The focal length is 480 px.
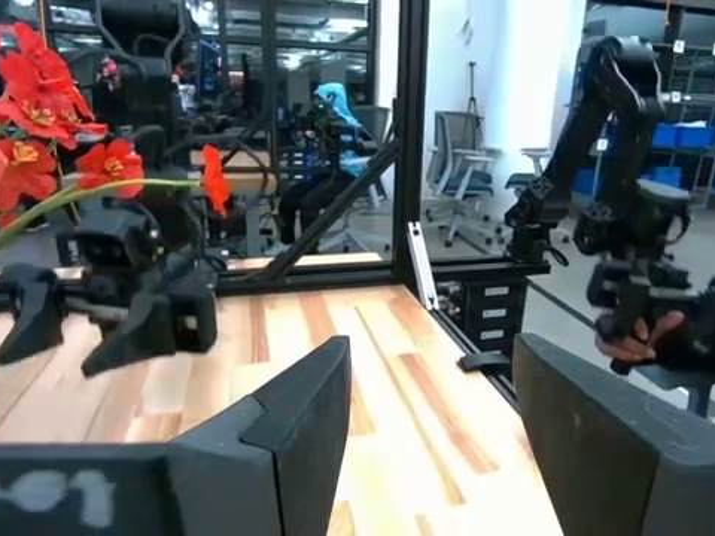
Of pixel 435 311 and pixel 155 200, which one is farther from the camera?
pixel 435 311

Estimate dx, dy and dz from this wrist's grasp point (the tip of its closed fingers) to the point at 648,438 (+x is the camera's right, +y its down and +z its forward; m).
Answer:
(0.019, 0.002, -0.050)

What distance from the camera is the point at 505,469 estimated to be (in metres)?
0.396

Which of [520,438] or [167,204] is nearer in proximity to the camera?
[520,438]

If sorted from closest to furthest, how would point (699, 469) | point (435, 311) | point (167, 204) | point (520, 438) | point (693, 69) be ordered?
point (699, 469), point (520, 438), point (167, 204), point (435, 311), point (693, 69)

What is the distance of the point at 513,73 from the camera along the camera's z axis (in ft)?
13.162

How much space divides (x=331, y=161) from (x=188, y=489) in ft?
7.125

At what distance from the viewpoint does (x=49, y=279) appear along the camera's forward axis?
1.457 feet

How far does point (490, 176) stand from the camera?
4022 mm

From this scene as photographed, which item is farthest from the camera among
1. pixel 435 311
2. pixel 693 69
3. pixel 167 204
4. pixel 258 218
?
pixel 693 69

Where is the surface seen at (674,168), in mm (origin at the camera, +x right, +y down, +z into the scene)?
(3342, -1048, 4832)

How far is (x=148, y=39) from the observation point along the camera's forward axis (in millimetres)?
546

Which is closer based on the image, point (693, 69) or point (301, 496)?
point (301, 496)

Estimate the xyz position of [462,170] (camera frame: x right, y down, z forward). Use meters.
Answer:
(0.868, -0.803, 3.928)

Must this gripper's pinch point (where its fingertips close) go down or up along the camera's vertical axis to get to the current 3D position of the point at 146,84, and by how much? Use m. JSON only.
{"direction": "up", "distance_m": 0.208}

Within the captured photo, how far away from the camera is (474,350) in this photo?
0.598 metres

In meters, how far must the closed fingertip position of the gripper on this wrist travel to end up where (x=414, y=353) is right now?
0.492

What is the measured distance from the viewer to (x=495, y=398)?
1.629 feet

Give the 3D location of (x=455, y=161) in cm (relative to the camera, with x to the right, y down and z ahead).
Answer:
(80.6, -87.5, 392.6)

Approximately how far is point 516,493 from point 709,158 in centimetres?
565.5

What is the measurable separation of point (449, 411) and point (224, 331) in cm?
32.4

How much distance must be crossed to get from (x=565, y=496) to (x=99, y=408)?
505 millimetres

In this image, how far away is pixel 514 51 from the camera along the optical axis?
3.962m

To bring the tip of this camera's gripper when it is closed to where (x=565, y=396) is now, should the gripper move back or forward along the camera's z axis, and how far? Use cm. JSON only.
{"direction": "back", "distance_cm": 3.0}

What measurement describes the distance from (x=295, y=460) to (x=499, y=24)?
4.654 m

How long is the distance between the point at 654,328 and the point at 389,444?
0.317m

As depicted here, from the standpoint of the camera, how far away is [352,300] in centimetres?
75.4
